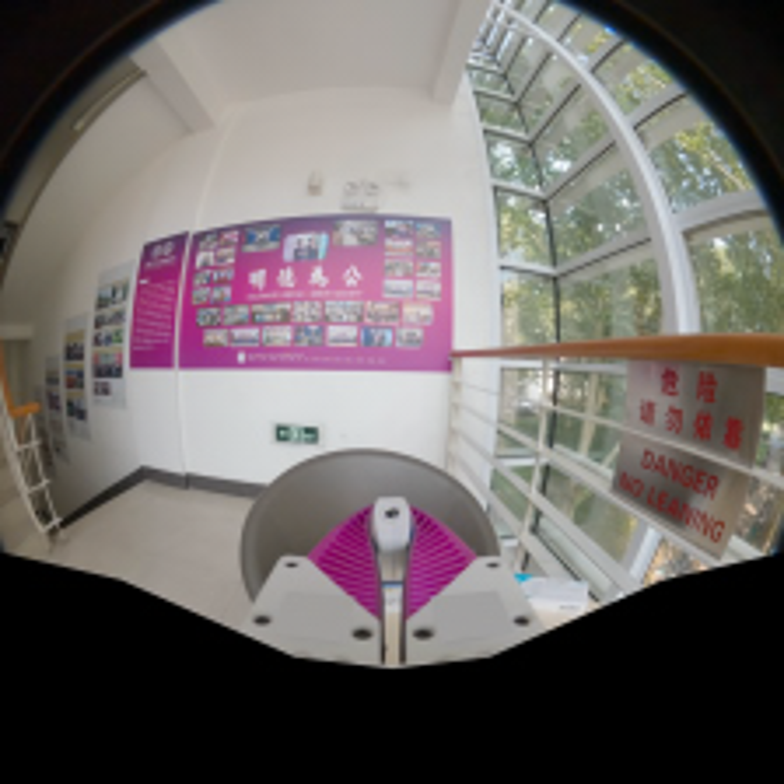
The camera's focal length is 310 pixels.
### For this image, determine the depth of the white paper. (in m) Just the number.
0.356

